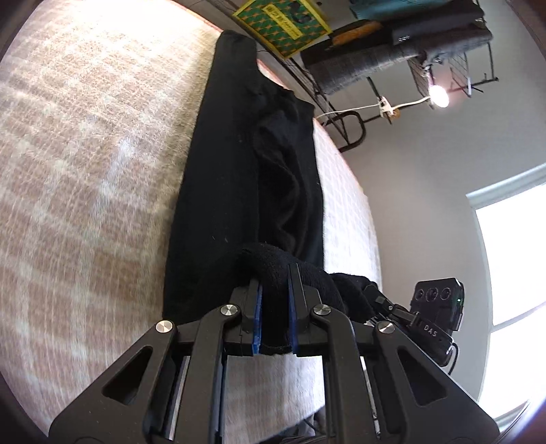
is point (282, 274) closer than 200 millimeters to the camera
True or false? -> true
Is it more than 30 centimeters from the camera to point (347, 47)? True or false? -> true
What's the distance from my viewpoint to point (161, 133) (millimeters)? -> Depth: 167 millimeters.
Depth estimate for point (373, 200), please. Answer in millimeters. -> Somewhere near 1457 millimeters.
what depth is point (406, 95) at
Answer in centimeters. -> It's 108.5 centimeters away.
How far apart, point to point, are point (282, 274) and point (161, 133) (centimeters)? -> About 16.6 centimeters.
